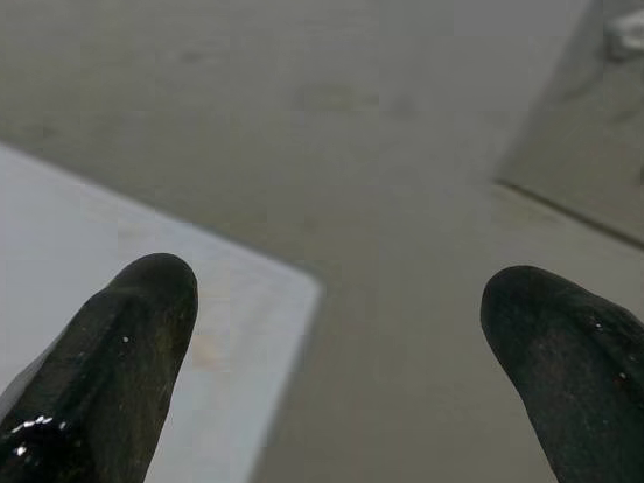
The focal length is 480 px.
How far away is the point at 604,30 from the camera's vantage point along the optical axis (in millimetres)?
550

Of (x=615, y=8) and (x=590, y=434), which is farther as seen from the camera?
(x=615, y=8)

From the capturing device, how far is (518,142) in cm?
59.5

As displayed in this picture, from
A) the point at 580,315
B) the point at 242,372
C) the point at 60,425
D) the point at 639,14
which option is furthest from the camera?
the point at 639,14

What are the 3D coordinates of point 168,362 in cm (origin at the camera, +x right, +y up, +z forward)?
(-2.8, -2.2, 8.6)

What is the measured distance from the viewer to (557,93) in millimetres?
574

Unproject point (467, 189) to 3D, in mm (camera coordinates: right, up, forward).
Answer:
(187, 67, 618)

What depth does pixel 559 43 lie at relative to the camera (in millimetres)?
560

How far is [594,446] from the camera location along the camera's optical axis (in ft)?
0.231

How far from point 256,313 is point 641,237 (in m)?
0.520

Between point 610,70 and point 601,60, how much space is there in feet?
0.054

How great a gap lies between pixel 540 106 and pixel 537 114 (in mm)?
10

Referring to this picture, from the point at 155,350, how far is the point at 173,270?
21mm

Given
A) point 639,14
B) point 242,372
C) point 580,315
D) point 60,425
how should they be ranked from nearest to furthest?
1. point 60,425
2. point 580,315
3. point 242,372
4. point 639,14

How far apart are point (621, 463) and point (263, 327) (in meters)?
0.313

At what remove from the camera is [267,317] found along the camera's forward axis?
371 mm

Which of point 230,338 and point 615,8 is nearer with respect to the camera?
point 230,338

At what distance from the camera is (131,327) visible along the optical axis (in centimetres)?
6.9

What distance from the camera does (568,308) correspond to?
7.9cm

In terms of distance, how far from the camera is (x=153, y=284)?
0.084 metres

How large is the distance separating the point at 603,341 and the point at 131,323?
2.73 inches

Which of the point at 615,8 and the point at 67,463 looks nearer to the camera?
the point at 67,463

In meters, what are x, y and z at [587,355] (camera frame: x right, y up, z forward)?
(0.039, -0.017, 0.071)
